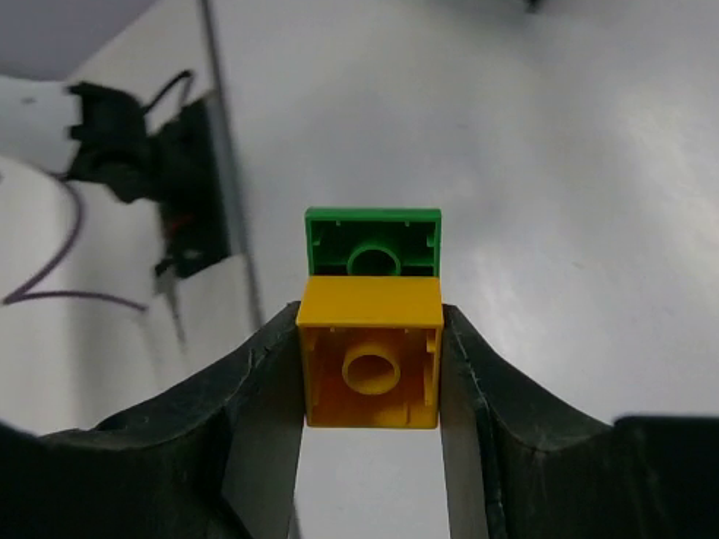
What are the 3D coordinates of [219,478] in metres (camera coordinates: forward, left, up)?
(0.072, 0.017, -0.025)

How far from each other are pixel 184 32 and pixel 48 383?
0.456m

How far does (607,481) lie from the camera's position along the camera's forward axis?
3.6cm

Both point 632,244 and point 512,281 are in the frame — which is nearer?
point 632,244

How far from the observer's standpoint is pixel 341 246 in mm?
148

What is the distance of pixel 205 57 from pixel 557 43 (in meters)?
0.412

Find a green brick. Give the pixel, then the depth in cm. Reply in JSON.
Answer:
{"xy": [373, 241], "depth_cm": 14.4}

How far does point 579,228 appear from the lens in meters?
0.390

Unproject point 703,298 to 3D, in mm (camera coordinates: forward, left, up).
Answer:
(339, -211, -18)

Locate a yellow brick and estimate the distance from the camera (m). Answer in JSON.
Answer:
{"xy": [371, 376], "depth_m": 0.132}

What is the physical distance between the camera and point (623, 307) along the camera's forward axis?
1.197 ft

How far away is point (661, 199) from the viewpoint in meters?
0.363

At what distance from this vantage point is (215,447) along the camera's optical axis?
72 mm

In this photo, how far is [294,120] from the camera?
1.872 ft

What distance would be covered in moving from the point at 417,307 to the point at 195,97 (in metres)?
0.602

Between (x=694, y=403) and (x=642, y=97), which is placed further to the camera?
(x=642, y=97)

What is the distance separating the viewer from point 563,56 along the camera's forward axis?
0.421 meters

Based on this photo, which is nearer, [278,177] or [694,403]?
[694,403]

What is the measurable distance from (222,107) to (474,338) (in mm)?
585
